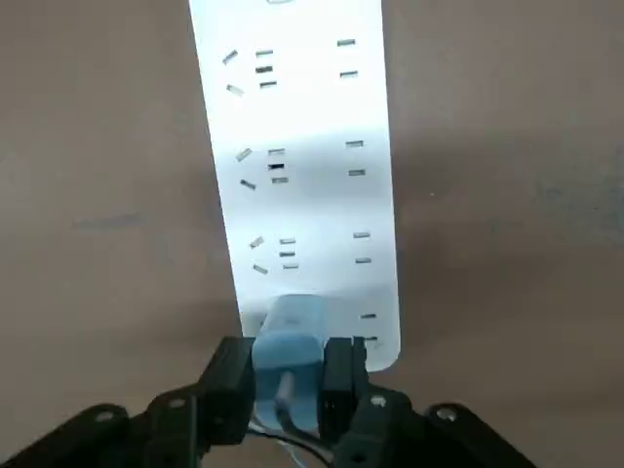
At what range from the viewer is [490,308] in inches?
8.10

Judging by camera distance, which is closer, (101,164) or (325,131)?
(325,131)

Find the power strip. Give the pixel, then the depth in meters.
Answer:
(296, 176), 0.172 meters

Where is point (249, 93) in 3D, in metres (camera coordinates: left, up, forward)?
(0.029, 0.064, 0.165)

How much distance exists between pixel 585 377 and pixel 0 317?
345mm

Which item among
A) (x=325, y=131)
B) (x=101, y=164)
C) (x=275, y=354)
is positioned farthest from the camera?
(x=101, y=164)

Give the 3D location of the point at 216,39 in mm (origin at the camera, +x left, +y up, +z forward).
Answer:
(42, 85, 161)

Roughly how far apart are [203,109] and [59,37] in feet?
0.253

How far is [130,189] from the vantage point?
200 mm

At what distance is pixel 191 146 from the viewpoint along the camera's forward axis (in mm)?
193

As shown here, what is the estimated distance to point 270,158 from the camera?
171 mm

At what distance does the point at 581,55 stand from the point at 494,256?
10.2cm

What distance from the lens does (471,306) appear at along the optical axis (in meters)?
0.206

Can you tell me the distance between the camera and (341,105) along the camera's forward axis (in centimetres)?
16.4

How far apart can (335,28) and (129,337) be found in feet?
0.660

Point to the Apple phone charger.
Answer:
[289,350]

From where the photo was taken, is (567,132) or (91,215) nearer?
(567,132)

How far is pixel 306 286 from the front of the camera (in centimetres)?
18.4

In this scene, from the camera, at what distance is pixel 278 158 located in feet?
0.561
